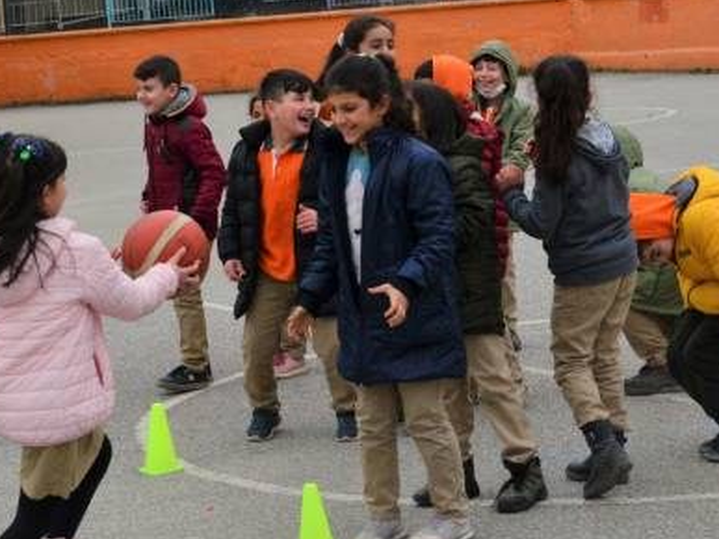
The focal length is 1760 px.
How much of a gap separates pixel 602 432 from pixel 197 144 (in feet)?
9.82

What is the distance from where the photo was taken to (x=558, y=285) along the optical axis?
22.2ft

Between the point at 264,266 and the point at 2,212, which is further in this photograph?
the point at 264,266

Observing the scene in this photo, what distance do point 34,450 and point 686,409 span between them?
351cm

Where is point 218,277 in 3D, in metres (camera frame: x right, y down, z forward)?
(-0.98, 0.06, 12.17)

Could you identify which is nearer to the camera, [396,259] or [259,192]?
[396,259]

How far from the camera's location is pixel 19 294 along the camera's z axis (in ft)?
17.8

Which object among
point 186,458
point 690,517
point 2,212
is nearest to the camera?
point 2,212

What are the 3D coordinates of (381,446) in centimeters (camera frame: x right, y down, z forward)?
(8, 62, 619)

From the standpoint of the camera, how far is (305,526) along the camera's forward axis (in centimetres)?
610

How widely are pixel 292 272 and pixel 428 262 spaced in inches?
78.8

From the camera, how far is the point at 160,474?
7490 mm

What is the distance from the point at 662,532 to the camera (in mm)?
6271

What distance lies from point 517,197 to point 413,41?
74.8 feet

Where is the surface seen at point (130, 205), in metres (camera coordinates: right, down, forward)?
(-2.13, -0.60, 16.34)

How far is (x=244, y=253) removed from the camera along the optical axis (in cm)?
781

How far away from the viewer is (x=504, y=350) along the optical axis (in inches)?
258

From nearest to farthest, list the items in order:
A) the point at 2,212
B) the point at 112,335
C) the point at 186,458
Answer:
the point at 2,212 → the point at 186,458 → the point at 112,335

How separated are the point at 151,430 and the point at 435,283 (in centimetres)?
215

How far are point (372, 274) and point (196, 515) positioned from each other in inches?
57.2

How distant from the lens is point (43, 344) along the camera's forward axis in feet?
17.7

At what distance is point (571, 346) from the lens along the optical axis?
6724 mm

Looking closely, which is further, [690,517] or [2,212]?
[690,517]
